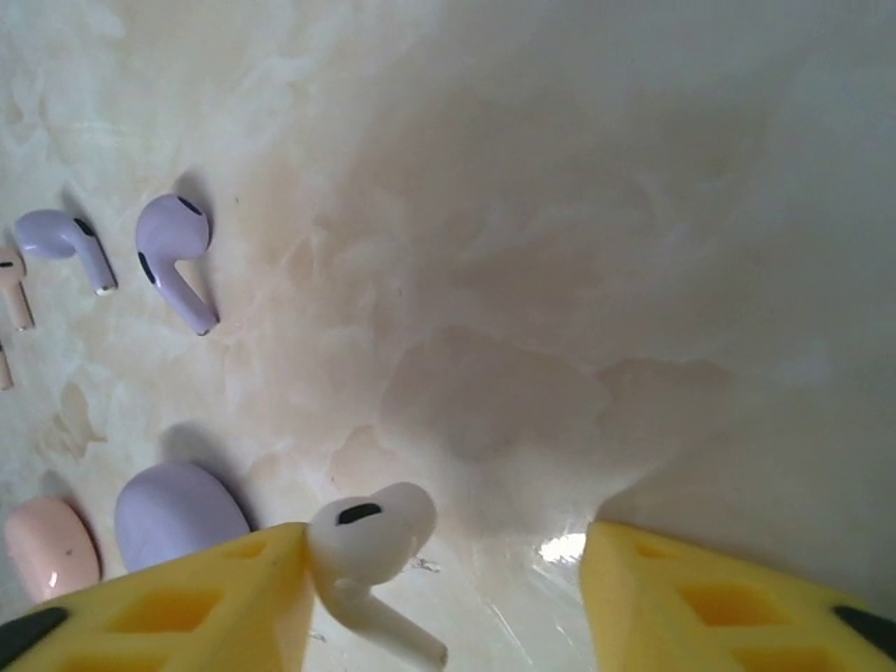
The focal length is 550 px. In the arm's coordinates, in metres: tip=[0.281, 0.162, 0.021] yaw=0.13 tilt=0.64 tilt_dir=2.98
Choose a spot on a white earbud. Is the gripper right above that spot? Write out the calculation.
White earbud: at (367, 539)
Where the gripper would land: (491, 514)
Offset right in the image ≈ -0.008 m
Offset up in the image ≈ 0.006 m, after correcting for the viewing angle (in raw pixels, the point is below the landing spot)
Image right, in the arm's axes = (cos(yaw), sin(yaw)) = (cos(0.13), sin(0.13)) = (0.992, 0.130)
Image up, in the arm's axes = (-sin(yaw), cos(yaw)) = (-0.130, 0.992)
Move = offset right × image right + offset up × image up = -0.008 × (0.992, 0.130) + 0.006 × (-0.130, 0.992) = (-0.009, 0.005) m
Target = tip + move = (0.281, 0.162) + (-0.009, 0.005) = (0.272, 0.167) m
Distance to move = √((-0.009)² + 0.005²) = 0.010 m
Lined up (within 0.02 m)? 0.010 < 0.02, so yes
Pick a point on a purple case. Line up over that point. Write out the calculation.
Purple case: at (174, 515)
Where the gripper would land: (491, 514)
Offset right in the image ≈ -0.082 m
Offset up in the image ≈ -0.021 m
Image right, in the arm's axes = (cos(yaw), sin(yaw)) = (cos(0.13), sin(0.13)) = (0.992, 0.130)
Image up, in the arm's axes = (-sin(yaw), cos(yaw)) = (-0.130, 0.992)
Move = offset right × image right + offset up × image up = -0.082 × (0.992, 0.130) + (-0.021) × (-0.130, 0.992) = (-0.079, -0.031) m
Target = tip + move = (0.281, 0.162) + (-0.079, -0.031) = (0.202, 0.131) m
Distance to move = √((-0.079)² + (-0.031)²) = 0.085 m
Lined up before moving (within 0.02 m)? 0.085 ≥ 0.02, so no
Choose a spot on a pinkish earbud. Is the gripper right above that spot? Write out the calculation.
Pinkish earbud: at (14, 287)
Where the gripper would land: (491, 514)
Offset right in the image ≈ -0.205 m
Offset up in the image ≈ 0.023 m
Image right, in the arm's axes = (cos(yaw), sin(yaw)) = (cos(0.13), sin(0.13)) = (0.992, 0.130)
Image up, in the arm's axes = (-sin(yaw), cos(yaw)) = (-0.130, 0.992)
Move = offset right × image right + offset up × image up = -0.205 × (0.992, 0.130) + 0.023 × (-0.130, 0.992) = (-0.206, -0.004) m
Target = tip + move = (0.281, 0.162) + (-0.206, -0.004) = (0.075, 0.158) m
Distance to move = √((-0.206)² + (-0.004)²) = 0.206 m
Lined up (within 0.02 m)? 0.206 ≥ 0.02, so no
